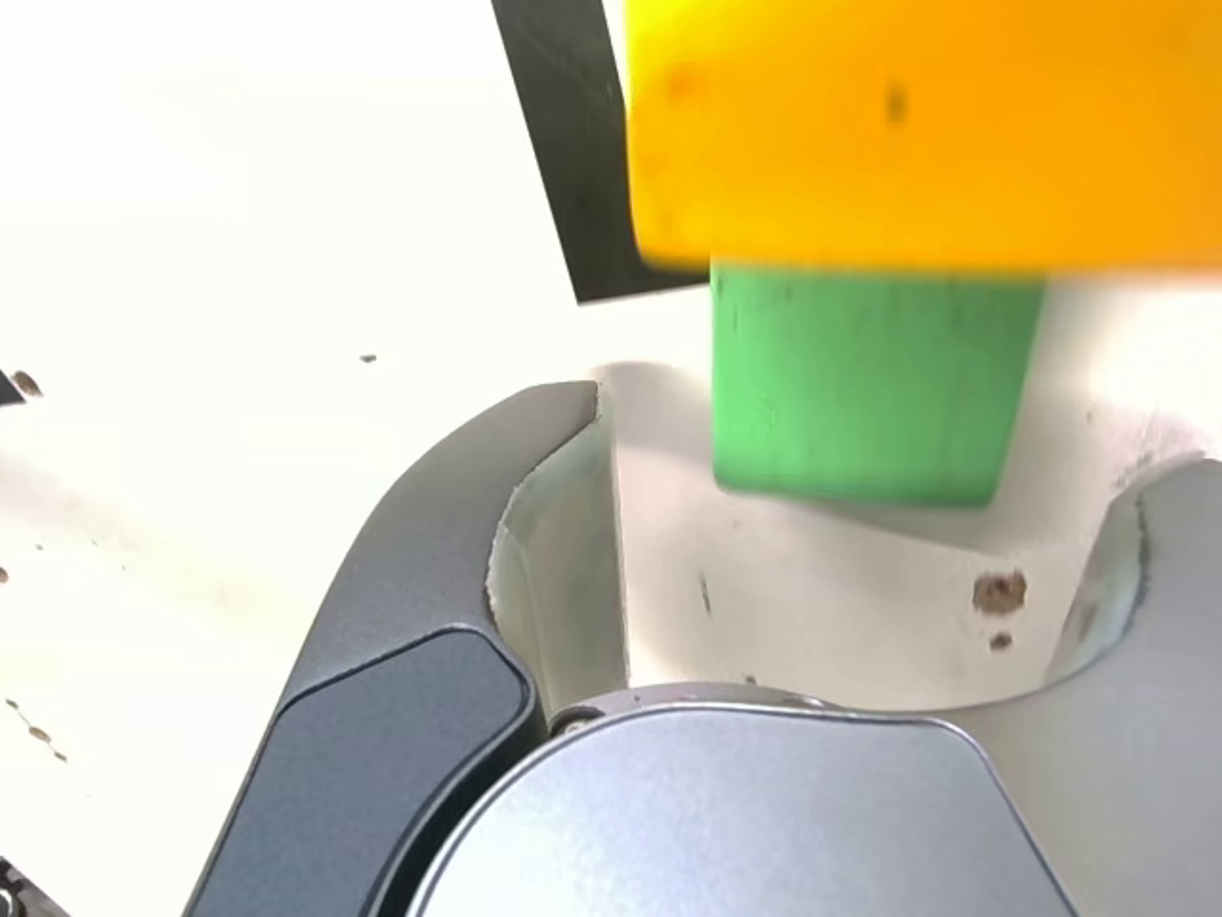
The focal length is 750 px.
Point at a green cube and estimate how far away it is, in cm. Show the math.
Pixel: (871, 383)
Opposite edges: (712, 381), (1021, 393)
Apparent size = √((1021 - 712)² + (393 - 381)²) = 309 px
True size ≈ 4.1 cm
Distance = focal length · true size / apparent size = 750 · 4.1 / 309 = 10.0 cm
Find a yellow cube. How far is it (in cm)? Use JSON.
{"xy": [915, 134], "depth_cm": 4.5}
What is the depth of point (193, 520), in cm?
21.8
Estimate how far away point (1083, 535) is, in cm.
14.6
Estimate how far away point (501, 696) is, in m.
0.07
